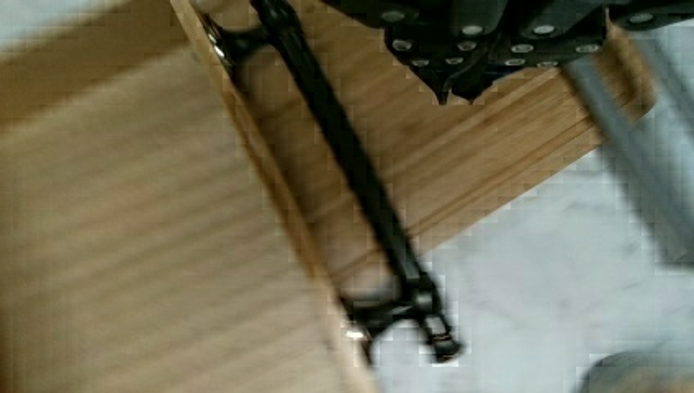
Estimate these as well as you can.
**what is distance of the spot at (323,121) to the camera
Report lengths in m. No need to be exact.**
0.37 meters.

**What is the Euclidean distance between the spot at (323,121) and the spot at (339,254)? Report lengths in m. No need to be exact.**
0.11 meters.

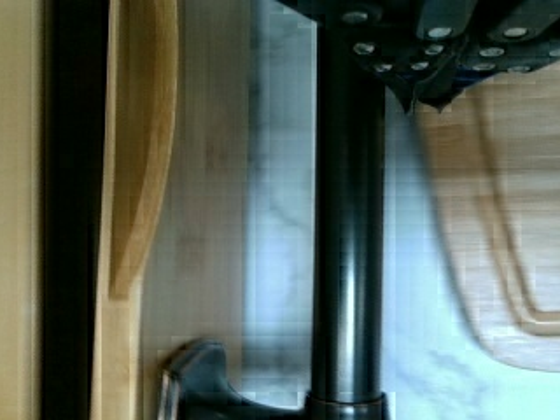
**what is distance of the spot at (525,361) to the camera
Report lengths in m. No need to be exact.**
0.21 meters.

**What is the Euclidean distance between the spot at (476,403) and the spot at (525,361)? Report lengths in m. No need to be exact.**
0.03 meters.

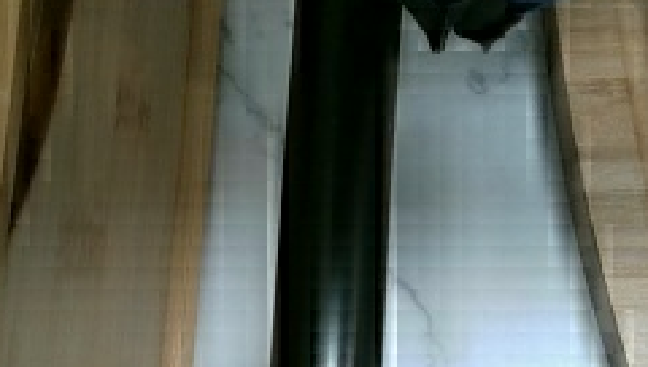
**what is distance of the spot at (608,82) to the camera
Report lengths in m. No need to be exact.**
0.22 meters.

**What is the Euclidean distance between the spot at (230,39) and the spot at (238,276)? Report lengths in m. No need to be exact.**
0.07 meters.

